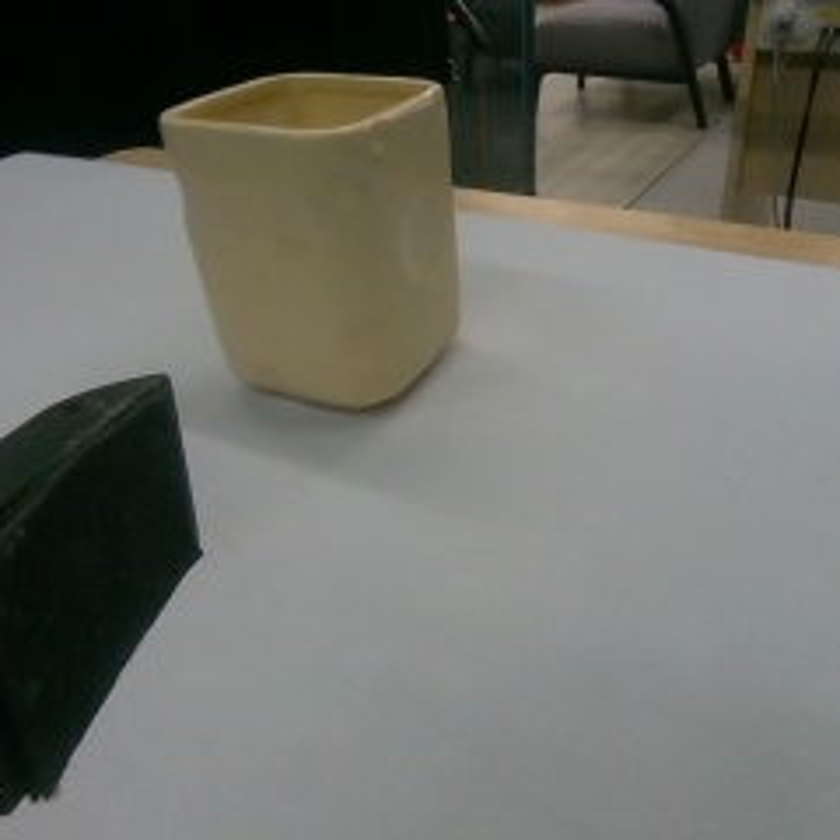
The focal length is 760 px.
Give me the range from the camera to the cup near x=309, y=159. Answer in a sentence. The estimated depth of the cup near x=309, y=159 from the camera is 24.3cm.
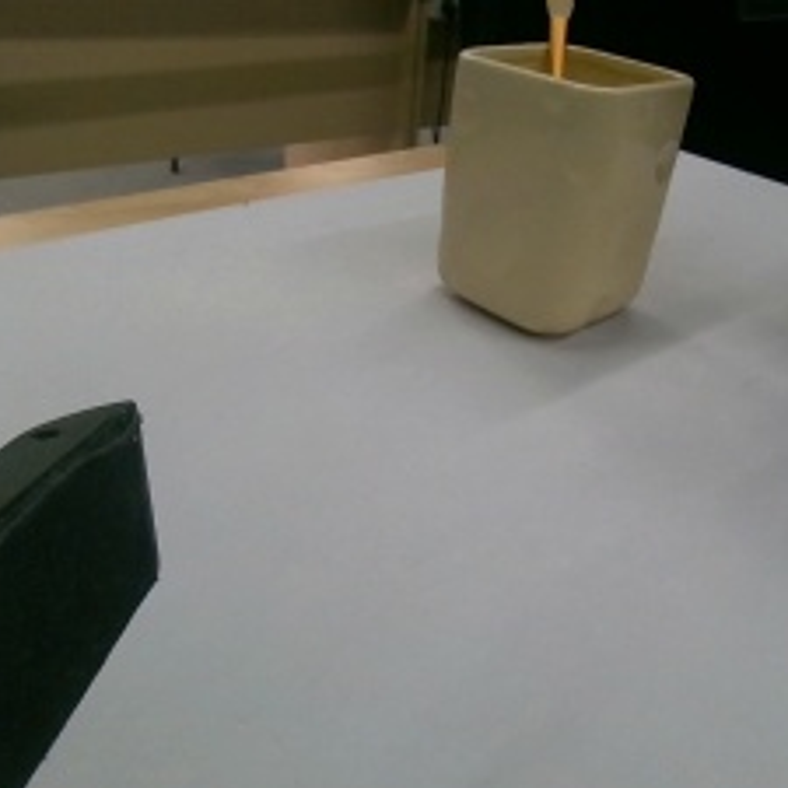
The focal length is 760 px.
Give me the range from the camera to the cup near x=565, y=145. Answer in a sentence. The estimated depth of the cup near x=565, y=145 from the camera is 29.9cm.
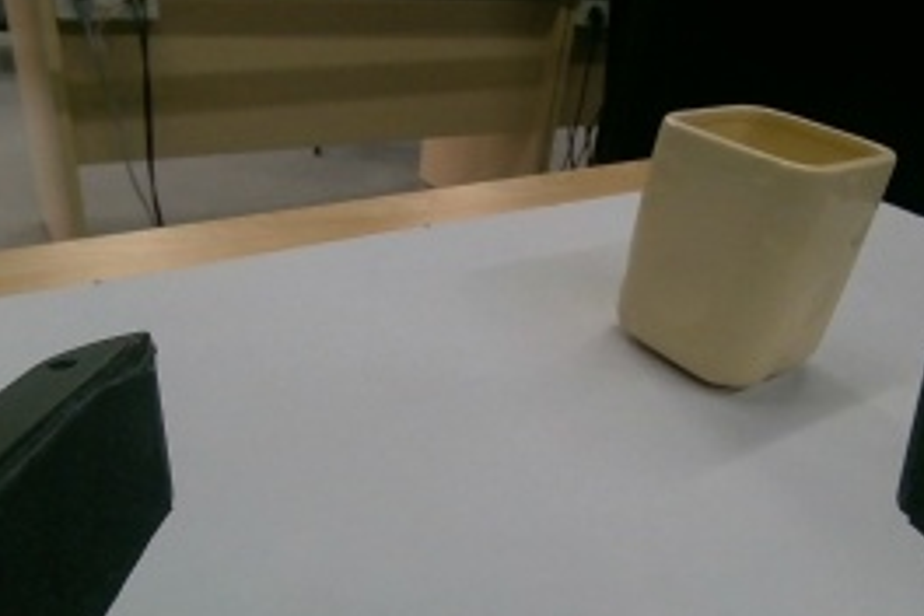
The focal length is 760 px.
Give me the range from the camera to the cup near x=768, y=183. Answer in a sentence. The estimated depth of the cup near x=768, y=183 from the camera is 30.6cm.
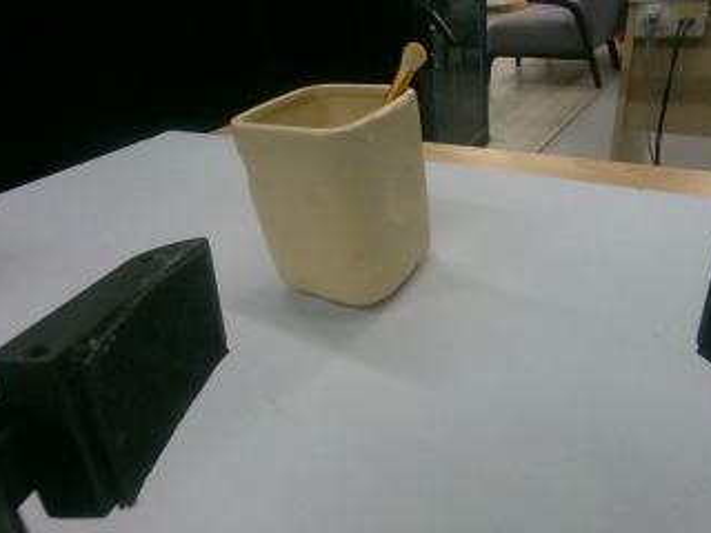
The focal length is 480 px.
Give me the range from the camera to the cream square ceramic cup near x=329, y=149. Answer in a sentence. The estimated depth of the cream square ceramic cup near x=329, y=149 from the camera is 23.0cm.
